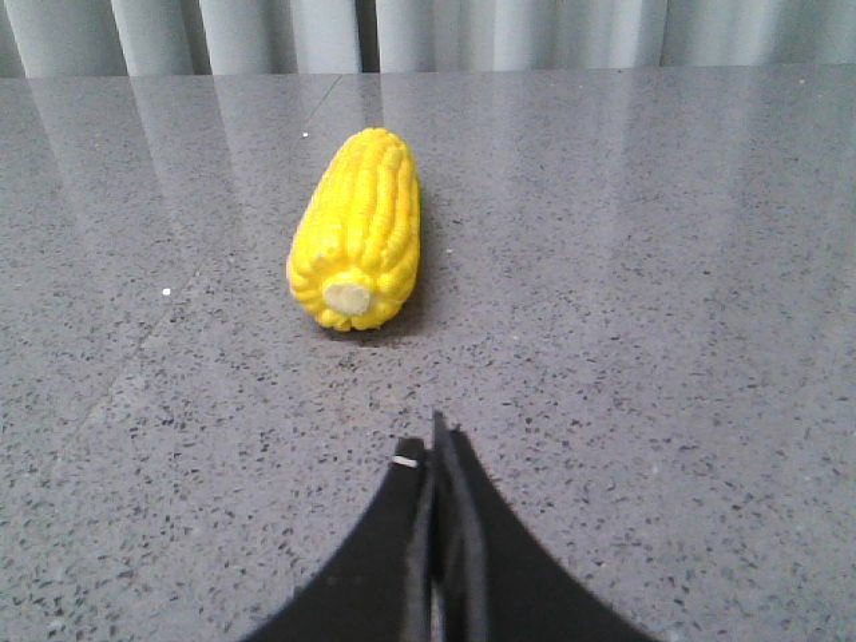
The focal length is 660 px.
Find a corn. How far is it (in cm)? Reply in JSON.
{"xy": [357, 232], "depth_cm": 24.3}
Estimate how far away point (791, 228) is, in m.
0.333
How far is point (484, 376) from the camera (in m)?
0.237
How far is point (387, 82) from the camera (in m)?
0.634
